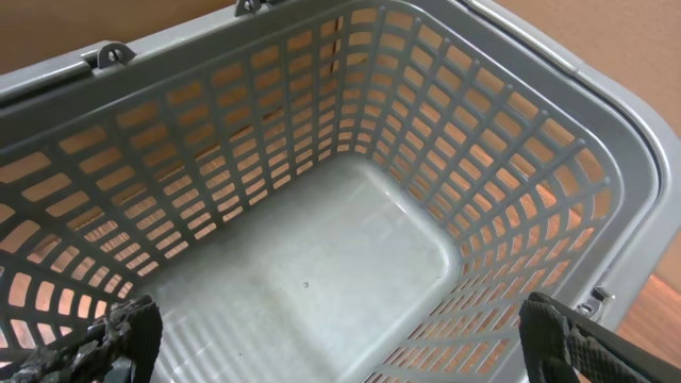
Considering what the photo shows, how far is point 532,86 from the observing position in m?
0.248

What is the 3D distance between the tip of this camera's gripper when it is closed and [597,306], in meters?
0.133

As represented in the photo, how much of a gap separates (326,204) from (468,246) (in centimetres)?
18.3

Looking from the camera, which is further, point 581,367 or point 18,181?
point 18,181

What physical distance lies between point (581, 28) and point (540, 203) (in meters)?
0.248

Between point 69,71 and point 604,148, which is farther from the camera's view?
point 604,148

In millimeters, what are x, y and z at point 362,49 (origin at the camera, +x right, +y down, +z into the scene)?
(21, -146, 351)

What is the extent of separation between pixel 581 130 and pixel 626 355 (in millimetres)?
217

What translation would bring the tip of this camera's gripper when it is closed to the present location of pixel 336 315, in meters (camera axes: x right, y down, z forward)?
(-0.005, 0.104, 0.291)

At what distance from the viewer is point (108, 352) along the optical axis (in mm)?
74

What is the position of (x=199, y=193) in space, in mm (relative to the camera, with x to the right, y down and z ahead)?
(-144, 1, 350)

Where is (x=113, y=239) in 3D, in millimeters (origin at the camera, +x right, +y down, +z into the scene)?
(-214, 44, 320)

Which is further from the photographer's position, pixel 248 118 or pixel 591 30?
pixel 591 30

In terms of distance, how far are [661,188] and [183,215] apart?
387 mm

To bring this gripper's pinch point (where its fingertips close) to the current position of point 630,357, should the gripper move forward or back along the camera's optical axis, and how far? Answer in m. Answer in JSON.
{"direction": "back", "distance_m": 0.034}

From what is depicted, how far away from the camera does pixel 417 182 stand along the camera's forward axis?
432mm

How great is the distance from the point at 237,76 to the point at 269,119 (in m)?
0.065

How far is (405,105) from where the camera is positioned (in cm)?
37.6

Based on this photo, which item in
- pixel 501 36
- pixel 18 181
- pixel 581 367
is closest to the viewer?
pixel 581 367

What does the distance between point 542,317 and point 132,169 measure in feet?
0.976

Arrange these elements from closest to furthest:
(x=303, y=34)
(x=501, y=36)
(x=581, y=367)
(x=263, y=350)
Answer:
(x=581, y=367) < (x=501, y=36) < (x=303, y=34) < (x=263, y=350)

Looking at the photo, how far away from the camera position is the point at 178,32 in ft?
0.752

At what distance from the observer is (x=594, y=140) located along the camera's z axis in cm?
22.8

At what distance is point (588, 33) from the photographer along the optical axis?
392mm

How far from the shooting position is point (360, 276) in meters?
0.411

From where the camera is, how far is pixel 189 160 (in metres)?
0.311

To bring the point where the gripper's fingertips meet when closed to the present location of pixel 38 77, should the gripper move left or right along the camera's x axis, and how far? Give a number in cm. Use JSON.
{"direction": "left", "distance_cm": 16.7}
